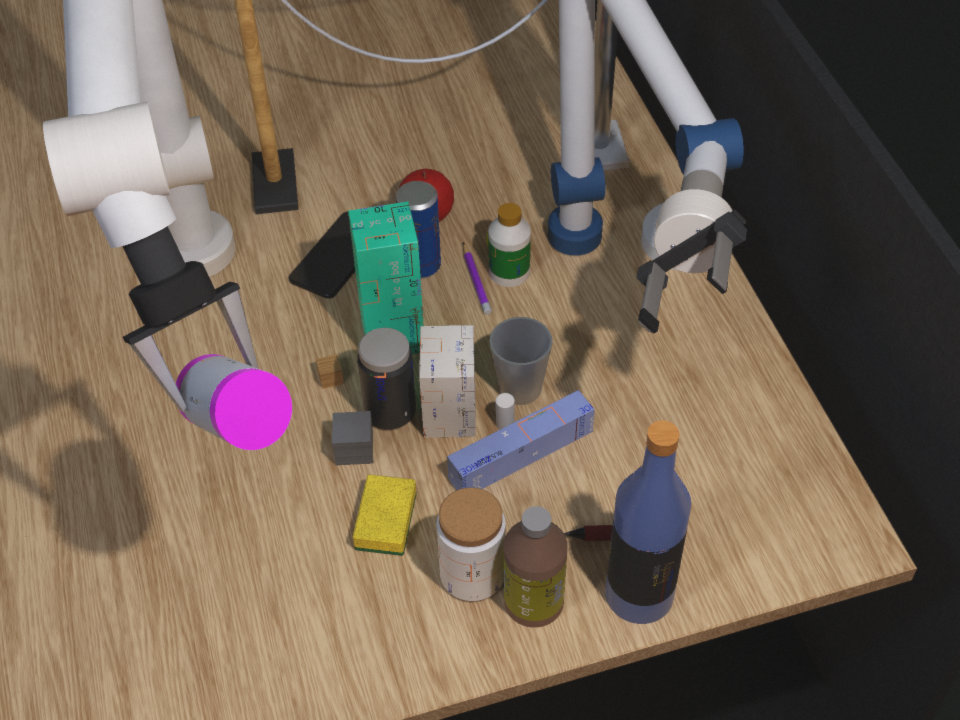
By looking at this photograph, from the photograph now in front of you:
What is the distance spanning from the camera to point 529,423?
1.641 meters

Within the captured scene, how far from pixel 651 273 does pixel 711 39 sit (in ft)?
2.517

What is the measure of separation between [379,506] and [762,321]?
1.850ft

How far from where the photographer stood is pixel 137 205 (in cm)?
119.2

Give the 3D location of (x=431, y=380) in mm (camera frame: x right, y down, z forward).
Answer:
(-56, 24, 1601)

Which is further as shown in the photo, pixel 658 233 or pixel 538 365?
pixel 538 365

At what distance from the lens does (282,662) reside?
1.502m

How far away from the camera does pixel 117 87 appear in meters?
1.211

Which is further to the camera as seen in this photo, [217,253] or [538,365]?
[217,253]

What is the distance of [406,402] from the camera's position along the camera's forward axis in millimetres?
1664

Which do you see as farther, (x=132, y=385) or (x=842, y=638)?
(x=842, y=638)

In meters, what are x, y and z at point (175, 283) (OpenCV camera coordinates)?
(-0.267, -0.067, 1.222)

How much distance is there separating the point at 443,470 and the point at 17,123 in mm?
896

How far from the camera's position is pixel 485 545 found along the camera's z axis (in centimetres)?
146.2

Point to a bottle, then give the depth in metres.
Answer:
(509, 247), 1.783 metres

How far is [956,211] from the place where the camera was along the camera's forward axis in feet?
9.601

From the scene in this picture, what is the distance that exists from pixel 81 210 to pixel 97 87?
10.8cm

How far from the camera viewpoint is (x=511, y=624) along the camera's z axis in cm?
152.7
